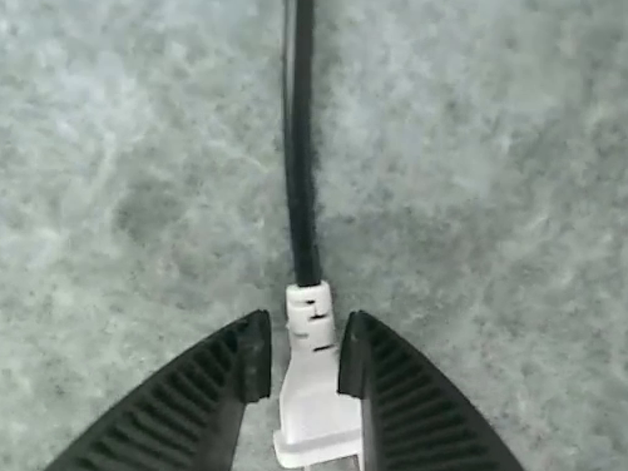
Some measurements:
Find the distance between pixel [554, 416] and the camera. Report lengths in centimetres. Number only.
15.3
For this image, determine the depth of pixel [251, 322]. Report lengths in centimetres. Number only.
12.5
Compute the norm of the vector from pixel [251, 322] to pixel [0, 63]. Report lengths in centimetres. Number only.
7.3
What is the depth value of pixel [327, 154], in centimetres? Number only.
12.3
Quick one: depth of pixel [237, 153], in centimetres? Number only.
12.1
